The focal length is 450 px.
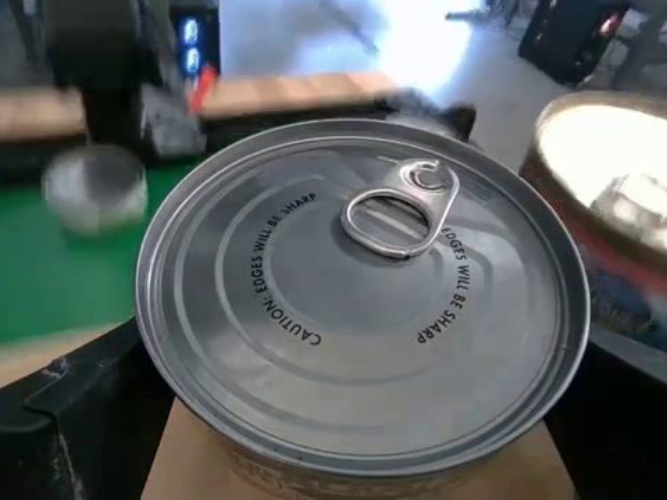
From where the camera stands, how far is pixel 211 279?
84 mm

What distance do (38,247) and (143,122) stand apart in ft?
0.529

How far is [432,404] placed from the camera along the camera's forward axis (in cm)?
7.3

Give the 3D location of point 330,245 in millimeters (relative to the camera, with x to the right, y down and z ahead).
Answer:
(-1, -1, 88)

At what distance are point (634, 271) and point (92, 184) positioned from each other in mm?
422

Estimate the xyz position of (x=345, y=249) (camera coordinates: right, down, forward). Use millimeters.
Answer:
(2, 0, 88)

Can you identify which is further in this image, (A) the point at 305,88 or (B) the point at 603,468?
(A) the point at 305,88

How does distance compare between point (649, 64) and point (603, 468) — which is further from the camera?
point (649, 64)

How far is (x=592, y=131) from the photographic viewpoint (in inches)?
6.00

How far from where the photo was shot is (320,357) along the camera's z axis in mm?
76

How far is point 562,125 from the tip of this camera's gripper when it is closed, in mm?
100

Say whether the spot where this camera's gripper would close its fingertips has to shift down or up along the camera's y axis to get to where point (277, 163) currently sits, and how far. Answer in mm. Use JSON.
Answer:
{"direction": "up", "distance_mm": 38}

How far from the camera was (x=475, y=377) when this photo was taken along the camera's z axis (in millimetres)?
76

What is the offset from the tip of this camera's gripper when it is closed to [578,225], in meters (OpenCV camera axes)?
(0.061, -0.026, 0.017)

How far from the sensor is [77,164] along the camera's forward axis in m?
0.418

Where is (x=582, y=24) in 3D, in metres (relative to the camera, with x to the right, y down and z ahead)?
(1.489, -1.349, 2.720)

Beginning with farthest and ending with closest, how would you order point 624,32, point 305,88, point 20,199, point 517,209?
point 624,32, point 305,88, point 20,199, point 517,209

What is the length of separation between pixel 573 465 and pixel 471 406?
0.102 ft

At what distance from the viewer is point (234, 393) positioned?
7.3 cm

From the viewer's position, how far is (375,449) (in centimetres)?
6.8

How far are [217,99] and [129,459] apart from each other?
534mm

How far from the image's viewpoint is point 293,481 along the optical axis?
71 mm

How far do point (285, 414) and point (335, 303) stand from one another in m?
0.021

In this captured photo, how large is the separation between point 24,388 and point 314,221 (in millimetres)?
56

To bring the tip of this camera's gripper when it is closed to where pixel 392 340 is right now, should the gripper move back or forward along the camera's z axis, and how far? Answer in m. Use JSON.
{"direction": "back", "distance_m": 0.031}

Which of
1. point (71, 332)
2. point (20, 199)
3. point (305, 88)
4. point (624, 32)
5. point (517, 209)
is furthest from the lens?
point (624, 32)

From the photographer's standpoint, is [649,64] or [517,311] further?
[649,64]
